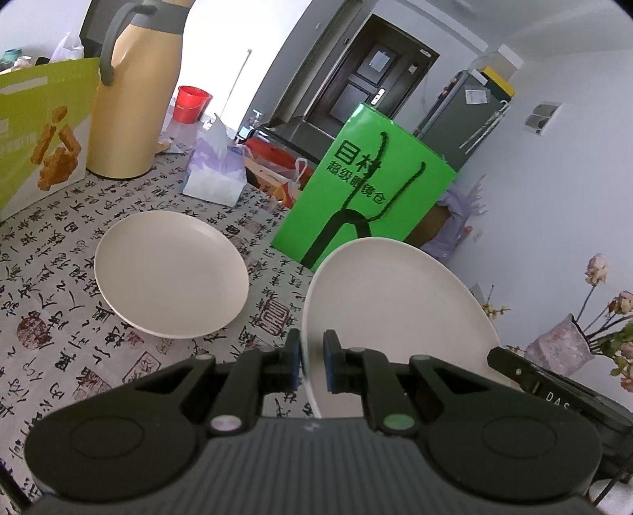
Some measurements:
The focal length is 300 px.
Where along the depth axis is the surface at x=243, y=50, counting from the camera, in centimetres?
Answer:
Close to 218.5 cm.
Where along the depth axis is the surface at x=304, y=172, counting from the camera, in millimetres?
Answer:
I'd say 1385 mm.
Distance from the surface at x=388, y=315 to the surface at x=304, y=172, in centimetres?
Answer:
About 126.5 cm.
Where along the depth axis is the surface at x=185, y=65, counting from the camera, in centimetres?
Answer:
Depth: 233.3 cm.
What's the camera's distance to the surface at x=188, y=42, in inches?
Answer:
86.2 in, roughly.
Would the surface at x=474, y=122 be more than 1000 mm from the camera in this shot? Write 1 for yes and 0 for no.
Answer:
1
